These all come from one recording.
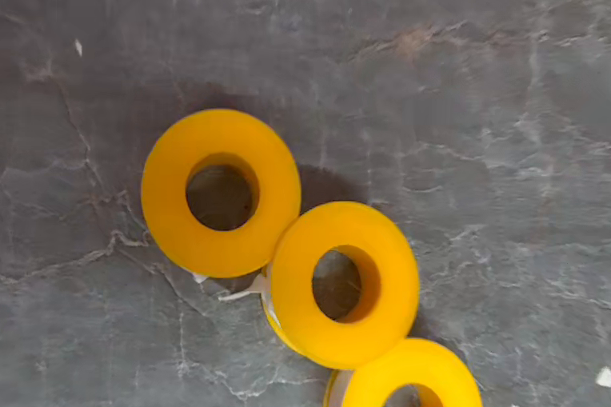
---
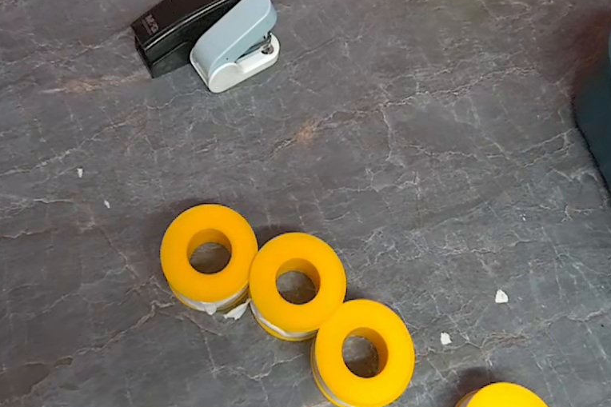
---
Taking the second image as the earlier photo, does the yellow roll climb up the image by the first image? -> yes
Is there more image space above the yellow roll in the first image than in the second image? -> no
